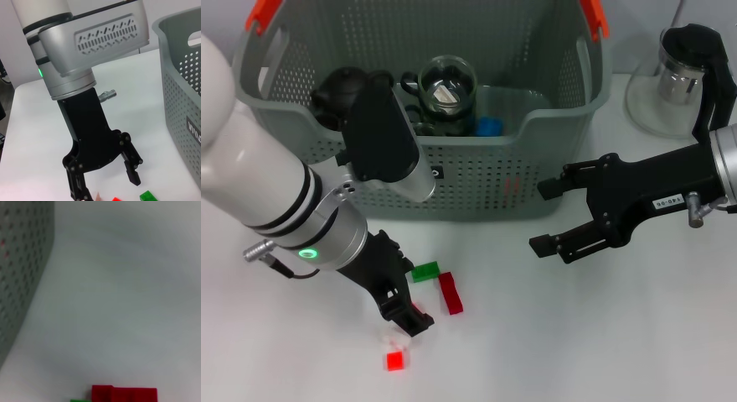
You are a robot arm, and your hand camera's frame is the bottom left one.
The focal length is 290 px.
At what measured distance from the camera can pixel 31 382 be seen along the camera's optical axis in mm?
224

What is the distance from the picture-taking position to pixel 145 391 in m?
0.222

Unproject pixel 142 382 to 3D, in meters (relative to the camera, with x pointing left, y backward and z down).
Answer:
(-0.033, -0.236, 0.064)

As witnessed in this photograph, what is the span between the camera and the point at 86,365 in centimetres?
23.5

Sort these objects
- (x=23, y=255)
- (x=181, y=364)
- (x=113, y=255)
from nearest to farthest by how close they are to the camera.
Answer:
(x=23, y=255) < (x=181, y=364) < (x=113, y=255)

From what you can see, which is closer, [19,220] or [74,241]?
[19,220]

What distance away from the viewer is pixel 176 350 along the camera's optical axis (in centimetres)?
25.0

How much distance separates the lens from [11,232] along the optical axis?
15.4 cm

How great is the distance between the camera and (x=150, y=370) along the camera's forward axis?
240mm

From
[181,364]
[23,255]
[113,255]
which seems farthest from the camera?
[113,255]

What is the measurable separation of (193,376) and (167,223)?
0.490 ft

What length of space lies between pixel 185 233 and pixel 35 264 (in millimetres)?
158

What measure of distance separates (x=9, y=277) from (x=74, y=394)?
10.8 cm

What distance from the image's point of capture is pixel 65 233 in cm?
28.3

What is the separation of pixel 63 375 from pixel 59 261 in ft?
0.342

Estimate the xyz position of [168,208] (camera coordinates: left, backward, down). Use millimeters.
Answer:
(-69, -310, -94)

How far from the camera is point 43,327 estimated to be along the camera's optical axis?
0.798 feet

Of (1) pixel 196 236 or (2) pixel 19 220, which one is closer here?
(2) pixel 19 220

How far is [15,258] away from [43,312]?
86 millimetres

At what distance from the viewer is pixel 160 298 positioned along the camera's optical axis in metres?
0.267

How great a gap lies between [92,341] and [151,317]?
0.057 meters

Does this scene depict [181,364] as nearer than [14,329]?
No

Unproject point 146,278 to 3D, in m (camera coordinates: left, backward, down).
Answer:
(-0.041, -0.274, -0.021)
